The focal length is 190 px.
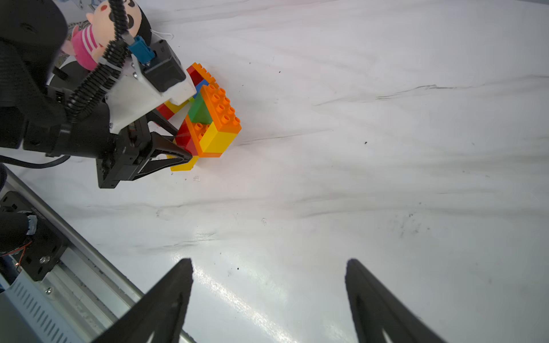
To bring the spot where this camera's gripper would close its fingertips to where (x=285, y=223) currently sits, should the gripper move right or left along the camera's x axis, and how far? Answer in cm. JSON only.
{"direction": "right", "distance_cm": 2.5}

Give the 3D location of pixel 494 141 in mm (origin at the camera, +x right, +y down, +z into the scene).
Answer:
(333, -32, 282)

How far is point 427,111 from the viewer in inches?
12.23

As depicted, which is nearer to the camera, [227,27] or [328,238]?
[328,238]

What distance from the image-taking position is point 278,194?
0.31m

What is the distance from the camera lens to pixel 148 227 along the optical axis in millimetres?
324

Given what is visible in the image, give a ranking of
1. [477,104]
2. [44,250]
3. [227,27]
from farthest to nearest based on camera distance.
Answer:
[227,27] > [44,250] > [477,104]

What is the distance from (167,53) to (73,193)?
376 millimetres

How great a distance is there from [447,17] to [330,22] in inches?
8.33

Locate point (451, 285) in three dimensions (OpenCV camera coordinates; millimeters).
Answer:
(228, 140, 239)

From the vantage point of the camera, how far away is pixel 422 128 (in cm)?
30.3

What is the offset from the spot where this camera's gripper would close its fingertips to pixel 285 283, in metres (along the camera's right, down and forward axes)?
(0.024, 0.104, 0.172)

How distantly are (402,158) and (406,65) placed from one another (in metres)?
0.17

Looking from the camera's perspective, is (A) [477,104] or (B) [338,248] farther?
(A) [477,104]

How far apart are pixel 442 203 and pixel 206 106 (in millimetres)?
344

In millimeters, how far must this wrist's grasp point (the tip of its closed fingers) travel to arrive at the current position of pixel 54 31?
185

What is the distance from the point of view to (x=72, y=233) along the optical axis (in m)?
0.34

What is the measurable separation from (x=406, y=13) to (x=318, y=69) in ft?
0.68

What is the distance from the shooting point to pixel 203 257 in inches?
11.62

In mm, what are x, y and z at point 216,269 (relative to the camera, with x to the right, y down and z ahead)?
(-77, 146, 287)

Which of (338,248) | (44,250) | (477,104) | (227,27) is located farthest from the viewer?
(227,27)

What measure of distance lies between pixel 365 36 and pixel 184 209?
0.45 meters

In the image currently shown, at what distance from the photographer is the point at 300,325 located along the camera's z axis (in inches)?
9.87

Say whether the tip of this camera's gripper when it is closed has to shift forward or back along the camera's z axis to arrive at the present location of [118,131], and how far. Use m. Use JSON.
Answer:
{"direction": "forward", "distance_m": 0.094}

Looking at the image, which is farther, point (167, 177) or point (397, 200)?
point (167, 177)

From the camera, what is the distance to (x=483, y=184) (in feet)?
0.88

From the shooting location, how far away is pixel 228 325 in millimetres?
263
